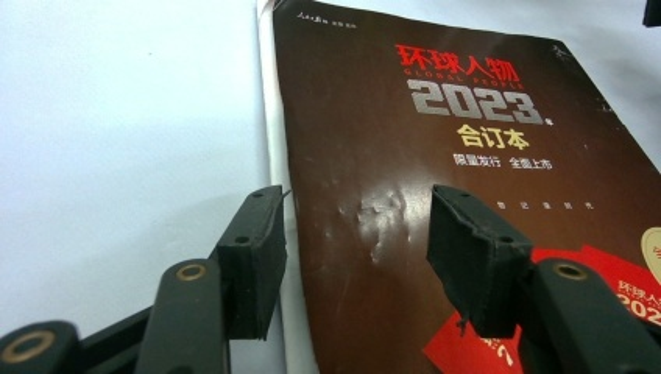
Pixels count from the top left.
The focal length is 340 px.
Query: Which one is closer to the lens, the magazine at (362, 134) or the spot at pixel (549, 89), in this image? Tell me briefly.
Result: the magazine at (362, 134)
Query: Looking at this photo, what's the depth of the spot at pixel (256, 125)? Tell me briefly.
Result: Maybe 0.139 meters.
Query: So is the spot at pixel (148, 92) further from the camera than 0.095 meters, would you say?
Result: Yes
